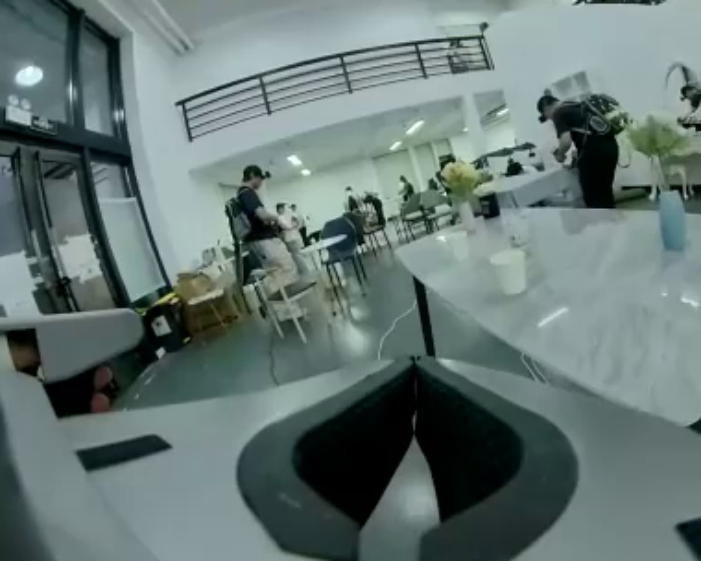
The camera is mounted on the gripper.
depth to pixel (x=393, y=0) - 366.8 cm
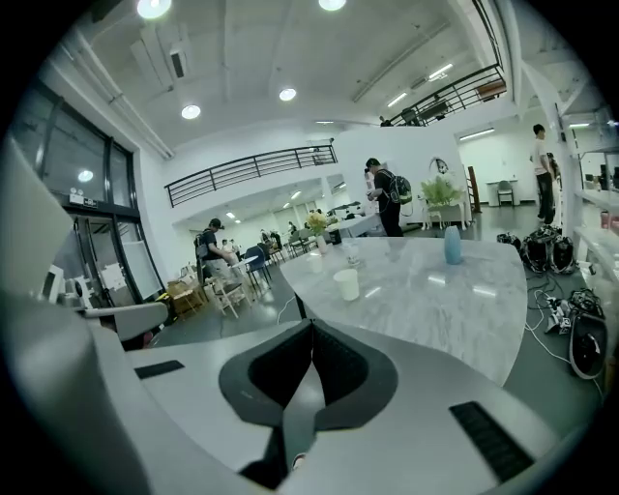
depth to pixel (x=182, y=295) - 242.6 cm
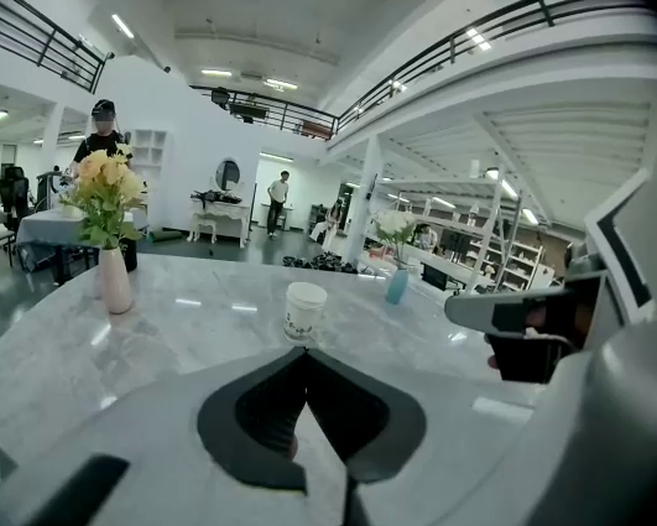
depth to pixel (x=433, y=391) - 29.0 cm
